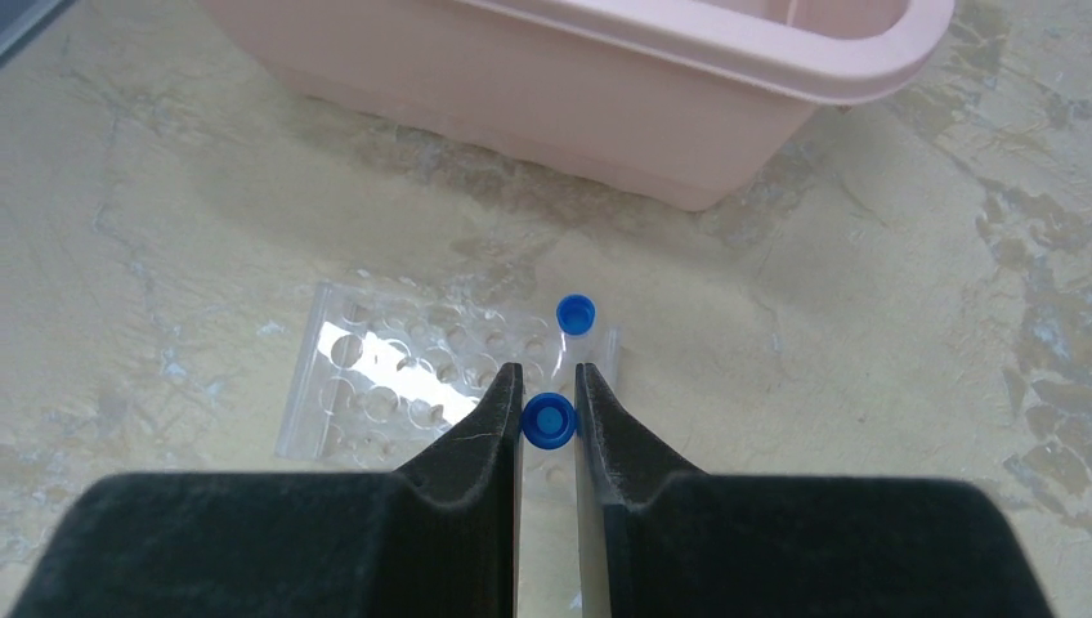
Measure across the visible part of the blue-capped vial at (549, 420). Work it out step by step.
Actual span: about 1.3 cm
Edge pixels: (549, 393), (549, 449)
Span in pixels = 449 - 393 = 56 px
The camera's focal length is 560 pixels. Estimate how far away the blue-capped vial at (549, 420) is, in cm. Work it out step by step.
Depth = focal length * actual span / span in pixels = 560 * 1.3 / 56 = 13.0 cm
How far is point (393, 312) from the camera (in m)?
0.273
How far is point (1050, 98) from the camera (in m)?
0.308
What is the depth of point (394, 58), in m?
0.220
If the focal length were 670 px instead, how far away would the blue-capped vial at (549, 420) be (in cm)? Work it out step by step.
Depth = focal length * actual span / span in pixels = 670 * 1.3 / 56 = 15.6 cm
